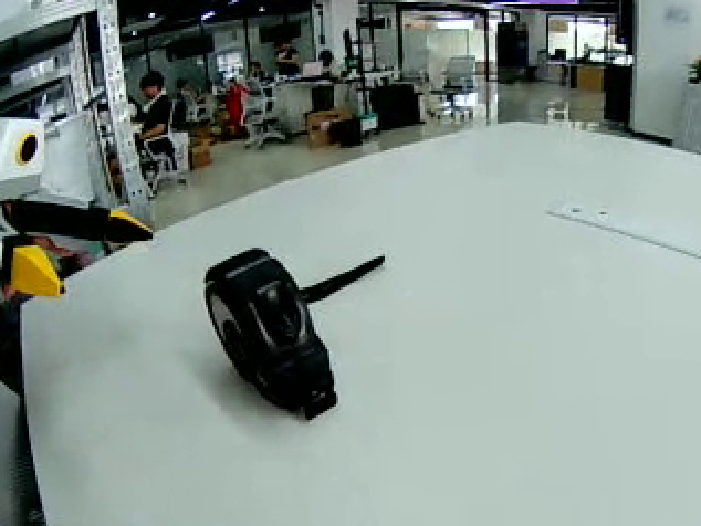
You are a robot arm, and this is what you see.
How far back from the lens is the spot at (675, 85) (millimetres)? Write numbers in words.

four thousand one hundred forty-eight millimetres

Out of the spot at (250, 118) and the spot at (593, 429), which one is the farther away?

the spot at (250, 118)

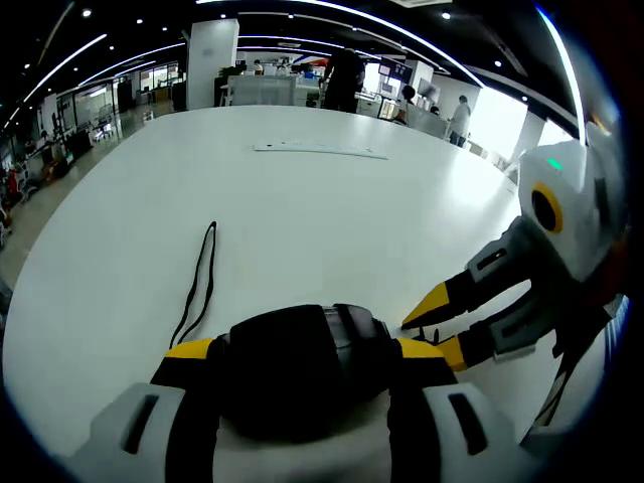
How far back from the lens is the spot at (394, 97) (millimetres)? Write numbers in words.

two thousand seven hundred sixty-two millimetres

Out of the spot at (494, 218) and the spot at (306, 238), which one is the farther away?

the spot at (494, 218)

